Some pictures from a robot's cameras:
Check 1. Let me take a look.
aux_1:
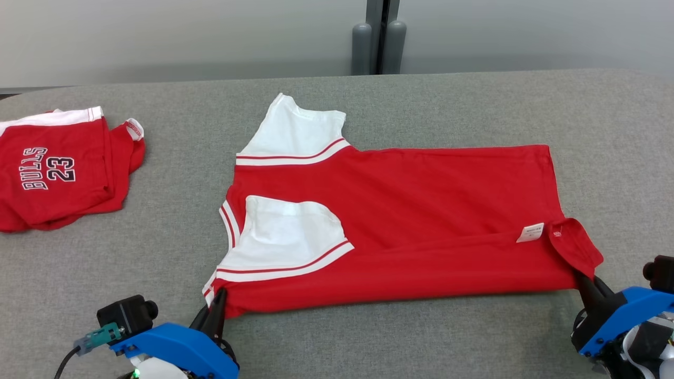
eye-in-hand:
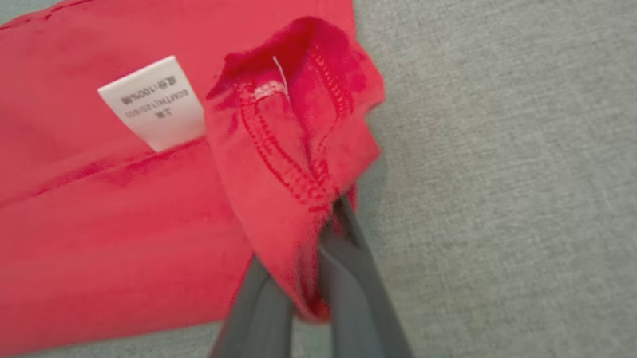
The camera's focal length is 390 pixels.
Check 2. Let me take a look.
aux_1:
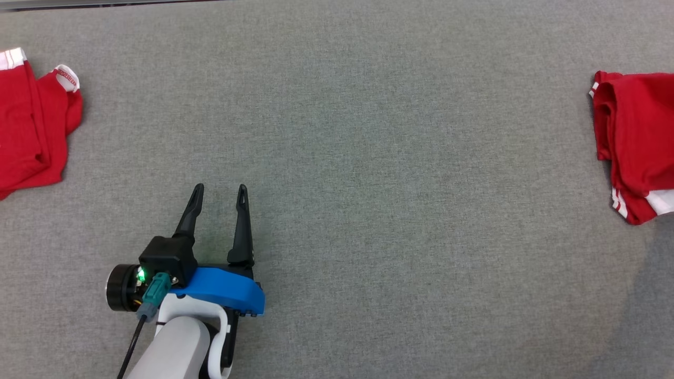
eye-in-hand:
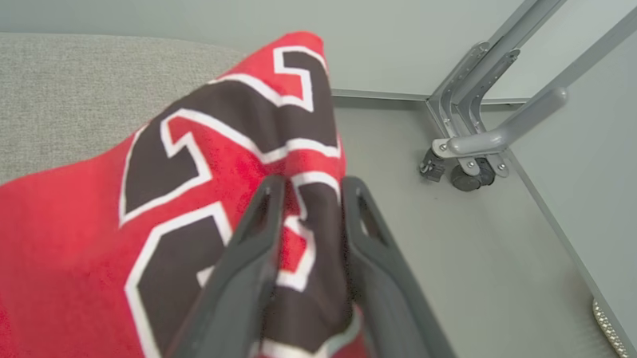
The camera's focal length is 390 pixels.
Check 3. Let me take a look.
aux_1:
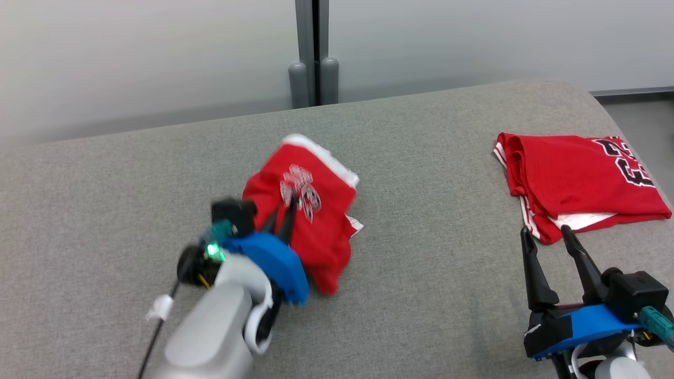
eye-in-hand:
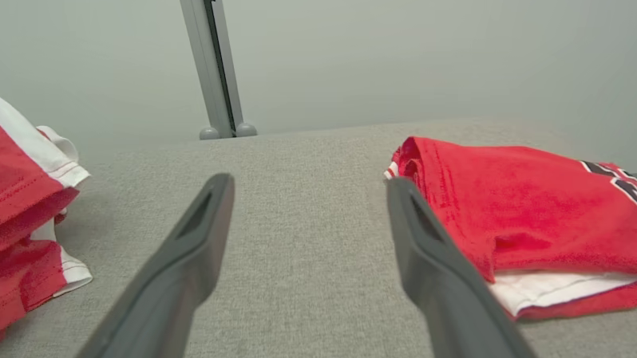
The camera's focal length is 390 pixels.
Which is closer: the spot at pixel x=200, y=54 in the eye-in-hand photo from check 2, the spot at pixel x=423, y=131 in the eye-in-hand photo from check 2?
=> the spot at pixel x=200, y=54 in the eye-in-hand photo from check 2
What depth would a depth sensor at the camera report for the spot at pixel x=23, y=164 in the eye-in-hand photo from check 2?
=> 7.6 inches
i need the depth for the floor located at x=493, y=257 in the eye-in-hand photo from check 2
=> 29.9 inches
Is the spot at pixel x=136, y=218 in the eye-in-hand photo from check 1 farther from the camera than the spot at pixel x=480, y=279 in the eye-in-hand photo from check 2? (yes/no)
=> no
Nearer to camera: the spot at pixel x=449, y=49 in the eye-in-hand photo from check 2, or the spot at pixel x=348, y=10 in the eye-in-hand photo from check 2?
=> the spot at pixel x=348, y=10 in the eye-in-hand photo from check 2
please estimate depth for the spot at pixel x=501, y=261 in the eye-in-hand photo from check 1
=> 5.0 inches
